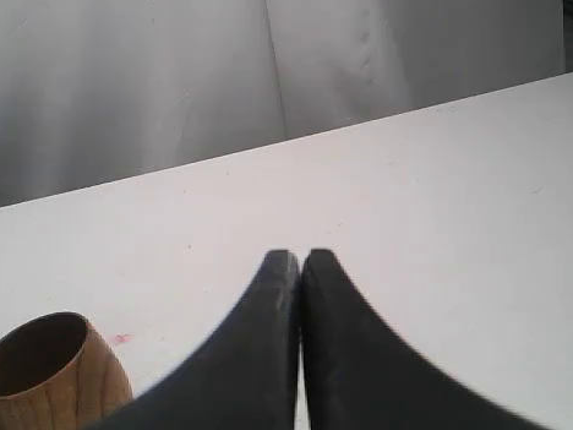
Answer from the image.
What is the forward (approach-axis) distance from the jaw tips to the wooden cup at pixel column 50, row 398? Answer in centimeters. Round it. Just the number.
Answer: 15
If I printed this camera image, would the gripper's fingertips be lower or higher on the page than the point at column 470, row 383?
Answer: higher
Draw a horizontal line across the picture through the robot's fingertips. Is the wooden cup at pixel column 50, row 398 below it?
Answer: yes
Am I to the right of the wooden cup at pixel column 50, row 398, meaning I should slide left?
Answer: yes
